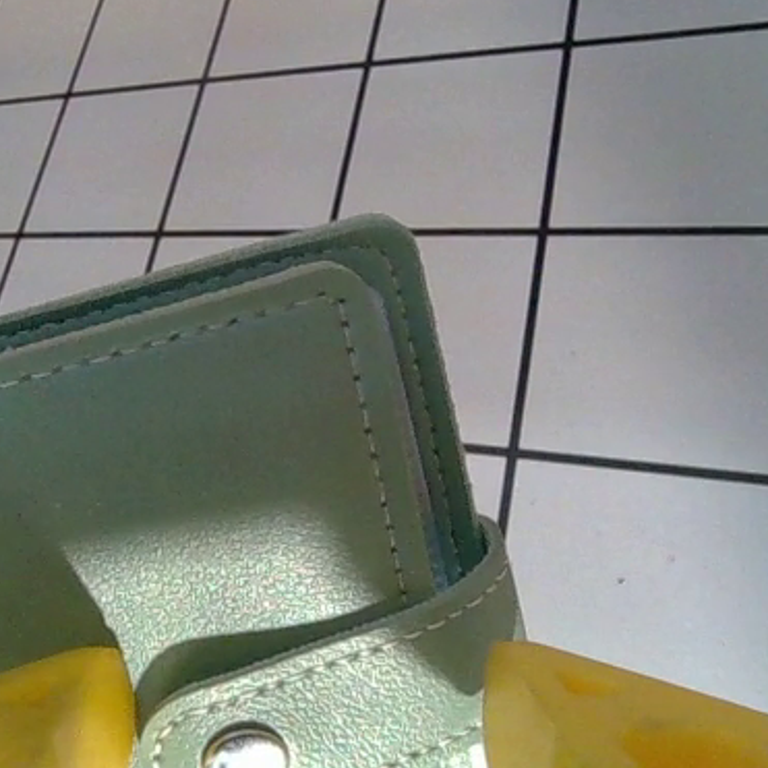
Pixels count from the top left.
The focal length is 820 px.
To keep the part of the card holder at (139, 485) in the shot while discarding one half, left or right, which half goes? right
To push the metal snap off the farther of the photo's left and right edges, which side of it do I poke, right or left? left
